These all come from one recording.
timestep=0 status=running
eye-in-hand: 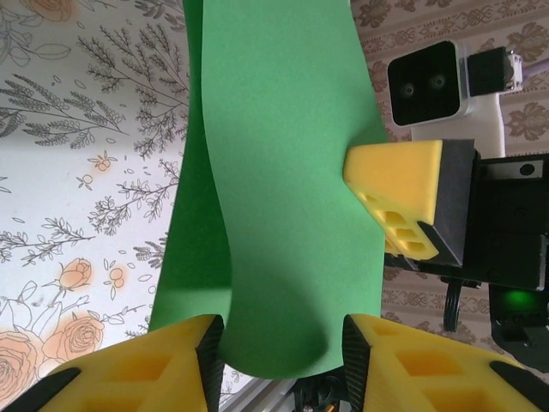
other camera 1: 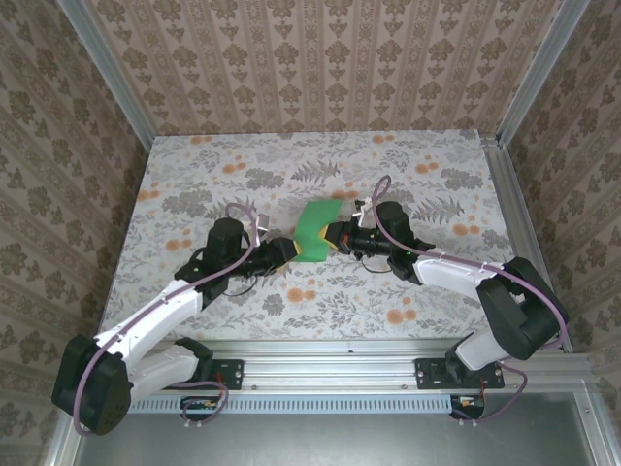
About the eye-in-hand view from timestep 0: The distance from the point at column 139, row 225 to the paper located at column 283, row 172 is 0.164m.
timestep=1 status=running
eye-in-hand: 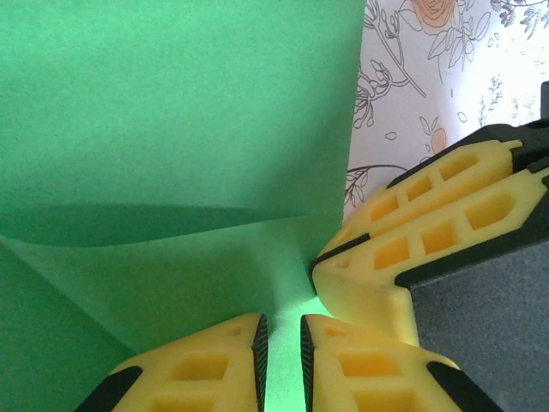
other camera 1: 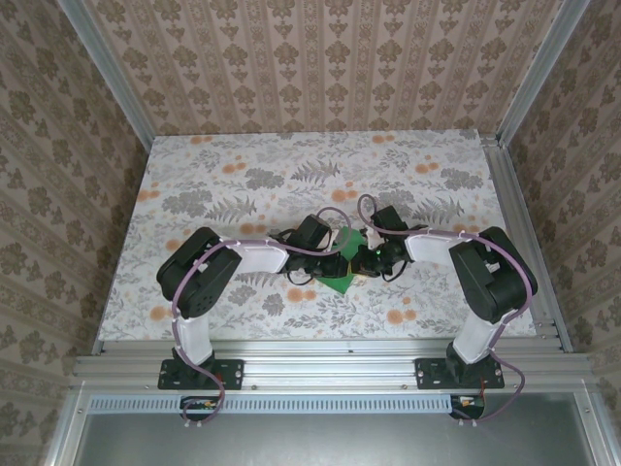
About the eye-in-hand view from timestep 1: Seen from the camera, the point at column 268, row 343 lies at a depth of 0.099m.
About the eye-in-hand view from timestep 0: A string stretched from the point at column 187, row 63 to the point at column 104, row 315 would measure 0.205m.
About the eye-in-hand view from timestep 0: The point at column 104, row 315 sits 0.212m from the camera.
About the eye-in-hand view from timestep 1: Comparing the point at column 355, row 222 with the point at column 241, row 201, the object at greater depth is the point at column 355, row 222.
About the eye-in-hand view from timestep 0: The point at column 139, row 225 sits 0.236m from the camera.
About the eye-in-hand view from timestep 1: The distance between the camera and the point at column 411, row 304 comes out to 0.070m.
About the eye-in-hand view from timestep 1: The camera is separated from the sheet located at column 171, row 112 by 0.076m.
